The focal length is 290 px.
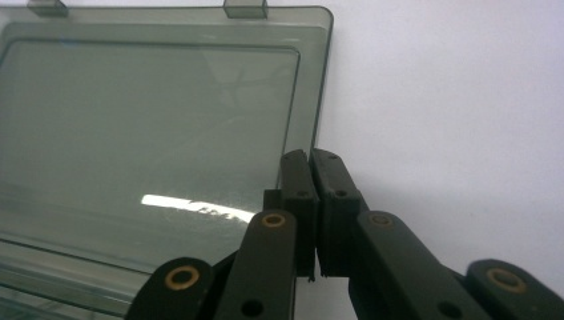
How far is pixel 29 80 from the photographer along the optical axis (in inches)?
6.52

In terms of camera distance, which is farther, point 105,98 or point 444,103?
point 105,98

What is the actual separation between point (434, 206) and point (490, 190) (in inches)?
0.88

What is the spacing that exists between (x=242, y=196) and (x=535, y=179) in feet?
0.380

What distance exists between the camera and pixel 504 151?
0.380ft

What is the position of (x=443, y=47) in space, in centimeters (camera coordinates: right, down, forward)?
(7.1, -4.9, 12.5)

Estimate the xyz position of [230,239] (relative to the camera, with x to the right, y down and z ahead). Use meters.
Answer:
(-0.020, 0.031, 0.115)

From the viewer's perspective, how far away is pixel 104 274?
12.9 centimetres

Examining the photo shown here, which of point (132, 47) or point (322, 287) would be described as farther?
point (132, 47)

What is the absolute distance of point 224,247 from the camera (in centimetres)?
11.5

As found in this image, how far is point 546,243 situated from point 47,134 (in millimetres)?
240

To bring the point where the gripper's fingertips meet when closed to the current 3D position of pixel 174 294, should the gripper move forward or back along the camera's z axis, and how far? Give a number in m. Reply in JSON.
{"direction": "back", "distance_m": 0.060}

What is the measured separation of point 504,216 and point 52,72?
23.6 centimetres

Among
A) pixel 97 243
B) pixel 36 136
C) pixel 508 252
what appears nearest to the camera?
pixel 508 252

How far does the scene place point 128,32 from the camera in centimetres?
15.1

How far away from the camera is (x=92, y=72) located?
0.156 m

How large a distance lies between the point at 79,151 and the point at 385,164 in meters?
0.152

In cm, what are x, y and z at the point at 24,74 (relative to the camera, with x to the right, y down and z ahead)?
(-14.9, -5.0, 16.7)

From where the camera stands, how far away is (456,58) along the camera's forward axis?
0.123m

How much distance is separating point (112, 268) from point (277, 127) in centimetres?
9.7

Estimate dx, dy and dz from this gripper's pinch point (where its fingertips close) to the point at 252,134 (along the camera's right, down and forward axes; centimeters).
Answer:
(-2.1, -1.9, 0.9)

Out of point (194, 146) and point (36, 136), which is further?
point (36, 136)

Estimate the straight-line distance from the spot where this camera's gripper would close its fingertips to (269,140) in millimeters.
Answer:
22

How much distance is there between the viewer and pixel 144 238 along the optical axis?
0.127 metres

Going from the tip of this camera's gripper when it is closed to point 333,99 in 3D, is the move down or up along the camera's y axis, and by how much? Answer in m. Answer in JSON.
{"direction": "up", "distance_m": 0.036}

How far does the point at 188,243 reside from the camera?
0.120m

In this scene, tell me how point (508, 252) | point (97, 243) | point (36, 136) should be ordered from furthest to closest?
point (36, 136)
point (97, 243)
point (508, 252)
